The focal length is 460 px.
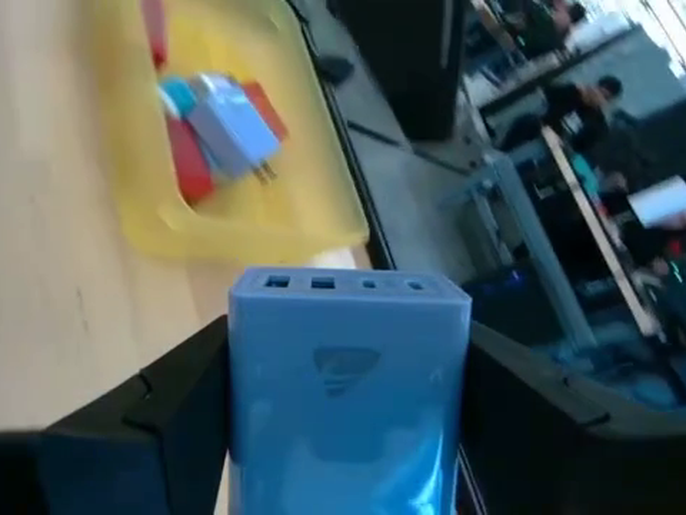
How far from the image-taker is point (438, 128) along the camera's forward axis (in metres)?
0.12

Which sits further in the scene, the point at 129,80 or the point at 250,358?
the point at 129,80

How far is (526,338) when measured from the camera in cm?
273.1

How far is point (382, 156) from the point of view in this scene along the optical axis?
9.526 ft

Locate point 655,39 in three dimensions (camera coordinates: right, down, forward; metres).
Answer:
(2.548, -1.788, 4.029)

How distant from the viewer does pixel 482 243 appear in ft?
10.99

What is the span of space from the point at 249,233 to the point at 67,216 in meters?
0.10

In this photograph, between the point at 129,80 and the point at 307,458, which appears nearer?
the point at 307,458

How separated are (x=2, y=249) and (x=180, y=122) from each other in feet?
0.47

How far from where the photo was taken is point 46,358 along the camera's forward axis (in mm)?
214

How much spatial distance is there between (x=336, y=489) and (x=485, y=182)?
10.970ft

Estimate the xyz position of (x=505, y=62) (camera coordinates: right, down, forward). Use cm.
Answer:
(132.6, -160.7, 393.9)

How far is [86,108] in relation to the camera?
0.948 feet

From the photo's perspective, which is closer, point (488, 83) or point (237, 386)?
point (237, 386)

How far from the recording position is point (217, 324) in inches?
3.82

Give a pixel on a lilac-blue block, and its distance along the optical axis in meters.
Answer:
[348, 386], 0.086 meters

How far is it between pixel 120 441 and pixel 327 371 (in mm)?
43

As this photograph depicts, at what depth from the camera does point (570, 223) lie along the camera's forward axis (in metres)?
2.87
